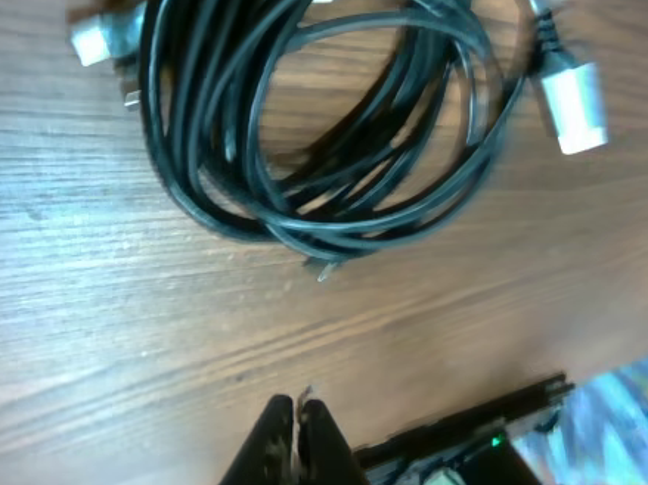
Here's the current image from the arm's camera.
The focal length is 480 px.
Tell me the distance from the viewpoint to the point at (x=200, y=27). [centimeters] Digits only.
11.0
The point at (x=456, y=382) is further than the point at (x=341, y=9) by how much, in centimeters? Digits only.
27.5
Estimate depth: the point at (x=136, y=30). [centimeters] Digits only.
11.7
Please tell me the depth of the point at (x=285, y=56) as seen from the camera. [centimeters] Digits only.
14.3
